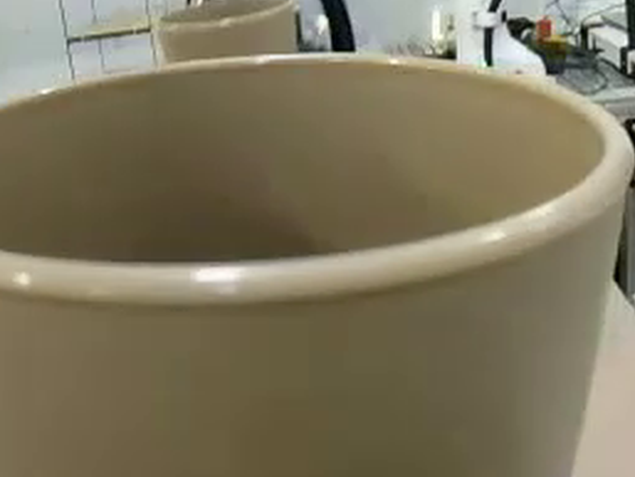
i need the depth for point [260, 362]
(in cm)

~6.2 centimetres

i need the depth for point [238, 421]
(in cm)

~6.4 centimetres

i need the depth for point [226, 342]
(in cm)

~6.2 centimetres

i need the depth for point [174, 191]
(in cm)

~12.9 centimetres

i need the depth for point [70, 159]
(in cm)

~11.8 centimetres

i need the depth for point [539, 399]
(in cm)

~7.7 centimetres

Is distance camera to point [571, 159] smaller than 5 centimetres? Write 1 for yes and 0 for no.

0

